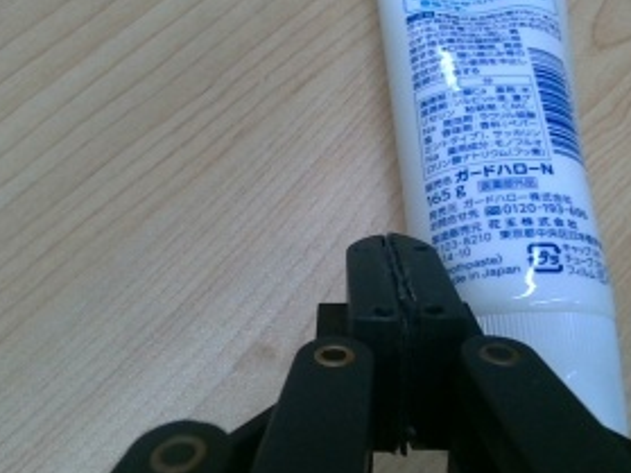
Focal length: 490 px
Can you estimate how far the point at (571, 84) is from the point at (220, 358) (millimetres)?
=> 110 millimeters
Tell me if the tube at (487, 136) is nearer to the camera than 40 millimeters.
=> No
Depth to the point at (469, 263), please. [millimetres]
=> 95 millimeters
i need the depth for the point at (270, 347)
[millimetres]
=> 124 millimeters
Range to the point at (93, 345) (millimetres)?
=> 127 millimeters
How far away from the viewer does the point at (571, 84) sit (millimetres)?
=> 119 millimeters
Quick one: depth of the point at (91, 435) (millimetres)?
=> 120 millimeters
